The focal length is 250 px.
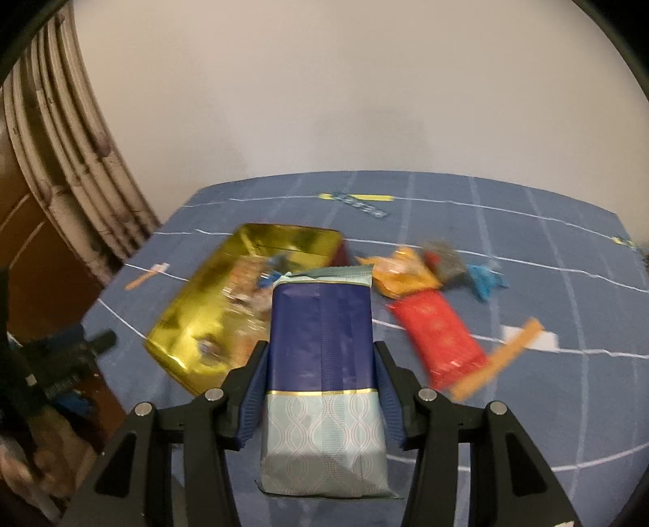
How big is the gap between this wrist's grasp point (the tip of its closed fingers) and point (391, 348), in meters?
0.127

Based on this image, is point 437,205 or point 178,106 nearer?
point 437,205

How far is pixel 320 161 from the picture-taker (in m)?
0.535

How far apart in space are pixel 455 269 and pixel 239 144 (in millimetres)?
601

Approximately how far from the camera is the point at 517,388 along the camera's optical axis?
0.530 feet

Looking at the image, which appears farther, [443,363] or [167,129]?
[167,129]

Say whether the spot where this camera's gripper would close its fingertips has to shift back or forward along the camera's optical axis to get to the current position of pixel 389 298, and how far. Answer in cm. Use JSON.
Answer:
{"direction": "forward", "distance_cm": 14.2}

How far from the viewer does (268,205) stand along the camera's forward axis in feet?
1.633

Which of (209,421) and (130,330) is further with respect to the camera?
(130,330)

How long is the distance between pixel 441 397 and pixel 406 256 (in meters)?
0.224

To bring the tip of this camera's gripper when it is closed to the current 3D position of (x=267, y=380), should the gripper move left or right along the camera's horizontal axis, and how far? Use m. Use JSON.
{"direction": "left", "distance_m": 0.025}

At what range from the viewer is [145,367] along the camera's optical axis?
28.1 centimetres

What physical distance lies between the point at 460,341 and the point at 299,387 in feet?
0.569

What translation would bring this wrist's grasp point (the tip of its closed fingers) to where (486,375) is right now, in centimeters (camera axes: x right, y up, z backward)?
(15.5, -5.3, -5.3)

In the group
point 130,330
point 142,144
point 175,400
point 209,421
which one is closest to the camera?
point 209,421

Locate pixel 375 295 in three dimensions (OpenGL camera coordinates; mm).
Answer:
(63, -17, -280)

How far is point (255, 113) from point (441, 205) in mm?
466

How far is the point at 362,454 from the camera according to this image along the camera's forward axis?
0.082 metres

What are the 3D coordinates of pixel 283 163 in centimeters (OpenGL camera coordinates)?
(-9.1, 29.4, -57.4)

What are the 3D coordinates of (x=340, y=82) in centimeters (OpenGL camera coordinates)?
(4.0, 38.8, -37.5)

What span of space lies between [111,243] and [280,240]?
3.294 ft

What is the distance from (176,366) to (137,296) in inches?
9.60

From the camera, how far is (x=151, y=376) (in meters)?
0.269

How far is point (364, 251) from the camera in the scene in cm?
33.3

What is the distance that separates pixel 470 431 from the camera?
0.060 metres

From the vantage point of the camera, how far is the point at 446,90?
0.308 meters

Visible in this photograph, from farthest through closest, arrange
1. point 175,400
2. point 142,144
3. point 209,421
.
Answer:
point 142,144 > point 175,400 > point 209,421
